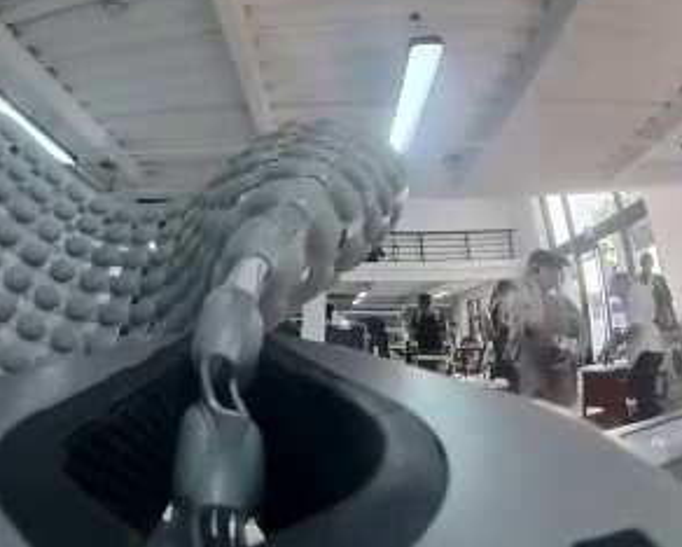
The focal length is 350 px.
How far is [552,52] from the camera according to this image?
1775mm

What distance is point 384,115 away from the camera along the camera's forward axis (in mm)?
2651

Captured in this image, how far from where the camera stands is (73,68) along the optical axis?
1.716 m

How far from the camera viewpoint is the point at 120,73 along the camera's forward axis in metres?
1.856

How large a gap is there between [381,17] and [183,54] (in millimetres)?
1284

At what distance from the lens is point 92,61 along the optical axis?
1692 millimetres

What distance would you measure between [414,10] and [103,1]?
180.9cm

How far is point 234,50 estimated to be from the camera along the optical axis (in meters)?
1.653

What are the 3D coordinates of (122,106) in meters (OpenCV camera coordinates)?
(-1.735, -1.290, 2.230)

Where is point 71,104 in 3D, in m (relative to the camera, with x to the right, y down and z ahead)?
(-2.146, -1.274, 2.039)

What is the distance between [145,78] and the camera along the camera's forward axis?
194.8 centimetres

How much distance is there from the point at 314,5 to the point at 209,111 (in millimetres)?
1291

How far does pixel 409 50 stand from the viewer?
1602 mm

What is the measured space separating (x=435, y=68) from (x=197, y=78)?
1.582m

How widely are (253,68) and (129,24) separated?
839mm

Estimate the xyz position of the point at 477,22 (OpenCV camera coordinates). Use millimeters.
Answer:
(893, -1363, 1740)

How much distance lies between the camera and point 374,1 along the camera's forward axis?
1.554 metres
